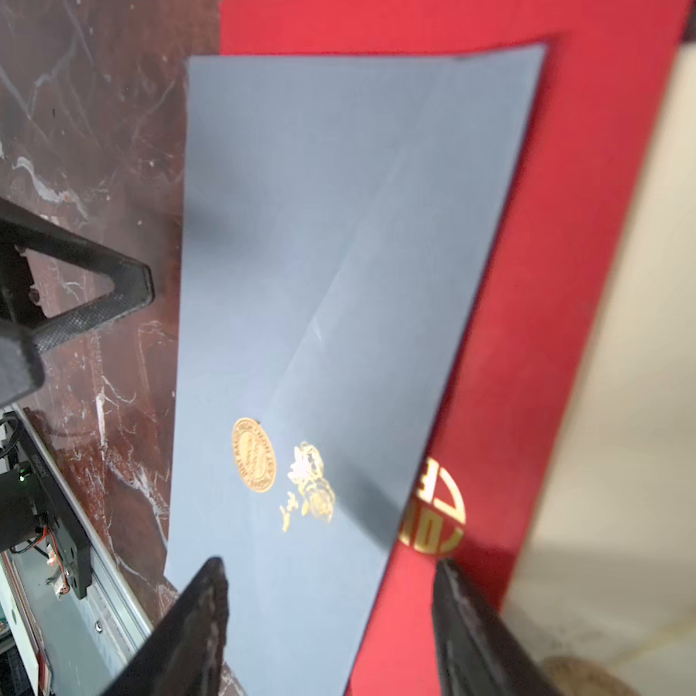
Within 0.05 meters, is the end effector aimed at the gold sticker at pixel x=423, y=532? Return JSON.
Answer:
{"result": true}
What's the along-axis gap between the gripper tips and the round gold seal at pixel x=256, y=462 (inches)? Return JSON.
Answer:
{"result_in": 1.8}
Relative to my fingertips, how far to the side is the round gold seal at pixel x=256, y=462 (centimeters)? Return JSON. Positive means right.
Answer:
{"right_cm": -2.6}
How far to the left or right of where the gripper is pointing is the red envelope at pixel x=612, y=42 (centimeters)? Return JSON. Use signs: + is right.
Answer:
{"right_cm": 4.2}
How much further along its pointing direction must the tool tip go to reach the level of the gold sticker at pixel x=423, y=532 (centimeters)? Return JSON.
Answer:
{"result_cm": 0.6}
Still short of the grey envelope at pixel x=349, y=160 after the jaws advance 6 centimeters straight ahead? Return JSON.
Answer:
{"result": false}
